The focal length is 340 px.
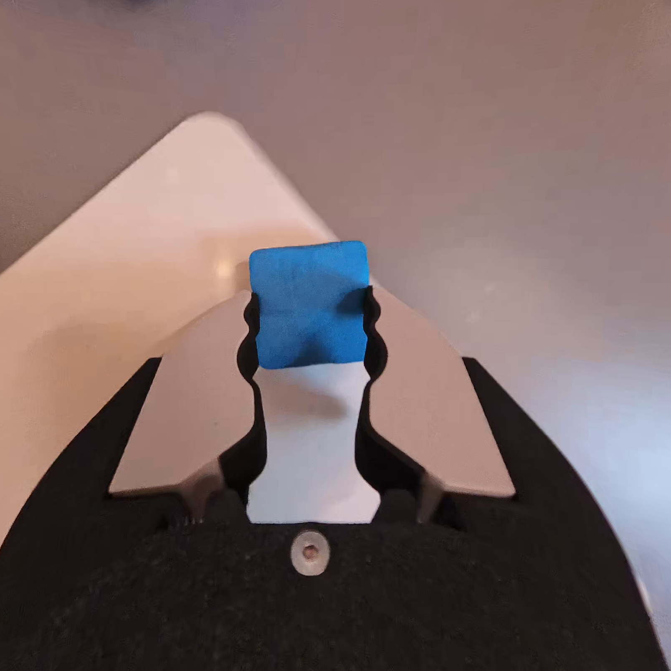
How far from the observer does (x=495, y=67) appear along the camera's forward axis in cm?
16.1

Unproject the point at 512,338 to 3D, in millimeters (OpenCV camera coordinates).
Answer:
(83, 0, 167)

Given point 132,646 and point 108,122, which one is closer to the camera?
point 132,646

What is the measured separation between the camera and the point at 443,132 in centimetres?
16.1

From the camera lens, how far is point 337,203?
15.8 centimetres

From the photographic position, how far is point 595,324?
0.557 feet

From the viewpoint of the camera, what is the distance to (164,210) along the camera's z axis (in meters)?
0.151

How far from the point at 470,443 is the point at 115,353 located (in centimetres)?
15.5

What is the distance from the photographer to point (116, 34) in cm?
14.6

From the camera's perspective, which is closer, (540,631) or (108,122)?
(540,631)

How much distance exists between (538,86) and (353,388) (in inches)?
6.70

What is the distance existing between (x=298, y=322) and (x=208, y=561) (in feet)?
0.316

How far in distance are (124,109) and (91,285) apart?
0.087m

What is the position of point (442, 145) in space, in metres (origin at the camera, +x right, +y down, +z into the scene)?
(0.050, -0.092, 0.161)

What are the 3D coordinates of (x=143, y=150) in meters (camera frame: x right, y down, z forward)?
(-0.093, -0.090, 0.150)

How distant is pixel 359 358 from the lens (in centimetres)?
14.2

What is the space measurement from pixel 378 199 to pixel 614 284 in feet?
0.391

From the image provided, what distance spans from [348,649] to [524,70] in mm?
223

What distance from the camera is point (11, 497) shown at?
151mm

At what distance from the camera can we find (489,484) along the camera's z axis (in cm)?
6.7
